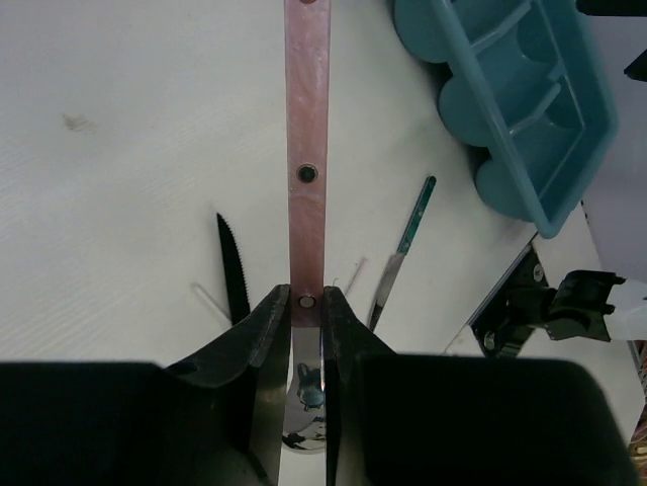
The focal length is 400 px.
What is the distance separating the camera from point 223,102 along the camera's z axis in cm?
36.6

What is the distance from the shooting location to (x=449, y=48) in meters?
0.428

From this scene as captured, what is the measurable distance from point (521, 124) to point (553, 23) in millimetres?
192

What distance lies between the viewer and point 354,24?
0.451 meters

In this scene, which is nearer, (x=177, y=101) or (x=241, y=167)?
(x=177, y=101)

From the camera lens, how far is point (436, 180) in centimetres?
52.0

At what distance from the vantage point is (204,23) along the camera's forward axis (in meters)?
0.356

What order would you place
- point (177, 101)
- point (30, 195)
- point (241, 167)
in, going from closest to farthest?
point (30, 195)
point (177, 101)
point (241, 167)

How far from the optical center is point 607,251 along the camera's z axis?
30.33 inches

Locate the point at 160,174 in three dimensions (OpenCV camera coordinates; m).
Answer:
(-0.136, -0.063, 0.335)

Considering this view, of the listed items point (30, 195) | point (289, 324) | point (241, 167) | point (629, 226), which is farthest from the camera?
point (629, 226)

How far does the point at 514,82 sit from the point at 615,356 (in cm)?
63.2

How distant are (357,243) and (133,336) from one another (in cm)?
24.7

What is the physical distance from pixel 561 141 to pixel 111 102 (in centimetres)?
65.8

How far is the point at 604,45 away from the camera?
0.588 meters

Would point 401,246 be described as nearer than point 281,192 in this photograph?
No

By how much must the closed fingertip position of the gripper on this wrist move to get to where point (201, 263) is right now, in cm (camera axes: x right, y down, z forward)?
(-10.0, -0.4, 20.5)

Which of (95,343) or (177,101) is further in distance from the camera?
(177,101)

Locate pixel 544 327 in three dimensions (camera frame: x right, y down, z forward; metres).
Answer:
(0.323, 0.113, 0.563)

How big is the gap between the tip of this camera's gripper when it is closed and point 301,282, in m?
0.022

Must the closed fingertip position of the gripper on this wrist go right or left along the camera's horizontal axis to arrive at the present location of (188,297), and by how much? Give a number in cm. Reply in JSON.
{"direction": "left", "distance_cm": 11.0}

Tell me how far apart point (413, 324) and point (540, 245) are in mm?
320

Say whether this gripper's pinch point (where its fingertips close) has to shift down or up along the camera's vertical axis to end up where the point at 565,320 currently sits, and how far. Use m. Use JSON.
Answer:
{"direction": "down", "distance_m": 0.077}

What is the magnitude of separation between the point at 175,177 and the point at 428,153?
0.326 m

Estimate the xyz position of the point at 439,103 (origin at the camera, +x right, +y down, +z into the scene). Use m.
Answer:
(0.156, -0.189, 0.513)

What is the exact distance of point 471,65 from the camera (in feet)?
1.386

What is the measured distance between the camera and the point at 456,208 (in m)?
0.548
